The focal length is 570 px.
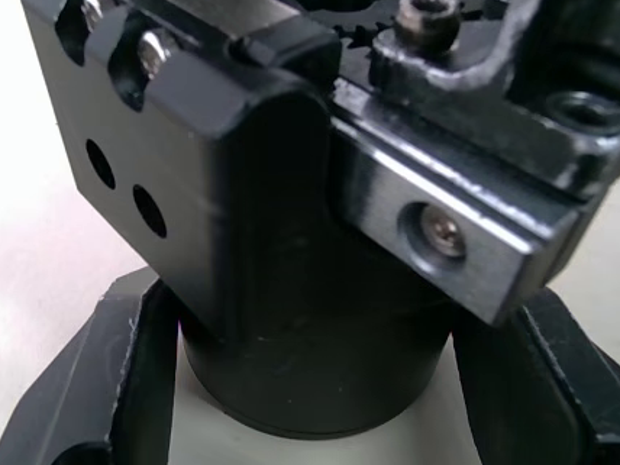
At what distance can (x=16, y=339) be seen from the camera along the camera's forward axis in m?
0.10

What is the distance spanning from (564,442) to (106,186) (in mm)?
58

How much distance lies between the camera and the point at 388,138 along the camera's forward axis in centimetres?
5.3

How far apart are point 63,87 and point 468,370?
6.5cm

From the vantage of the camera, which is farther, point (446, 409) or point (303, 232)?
point (446, 409)

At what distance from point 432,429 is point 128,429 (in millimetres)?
54

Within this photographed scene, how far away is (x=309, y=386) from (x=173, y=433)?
1.10 inches

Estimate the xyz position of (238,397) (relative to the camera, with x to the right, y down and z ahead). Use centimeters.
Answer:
(-1.1, 2.4, 8.3)

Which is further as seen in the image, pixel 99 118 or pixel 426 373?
pixel 426 373

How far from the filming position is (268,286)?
5.8cm

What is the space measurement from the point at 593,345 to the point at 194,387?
61 millimetres

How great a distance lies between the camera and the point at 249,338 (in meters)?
0.06

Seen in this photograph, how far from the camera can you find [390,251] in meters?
0.06

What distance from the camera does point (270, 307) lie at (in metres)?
0.06

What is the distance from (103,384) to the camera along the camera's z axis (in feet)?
0.20

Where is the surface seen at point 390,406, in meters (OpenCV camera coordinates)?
(0.012, 0.027, 0.090)

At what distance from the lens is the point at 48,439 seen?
0.06m

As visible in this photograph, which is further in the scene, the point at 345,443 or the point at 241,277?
the point at 345,443

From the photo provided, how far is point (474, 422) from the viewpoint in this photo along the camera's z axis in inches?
3.13

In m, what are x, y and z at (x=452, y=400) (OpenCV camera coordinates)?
(0.024, 0.029, 0.098)

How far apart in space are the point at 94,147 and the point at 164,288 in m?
0.02
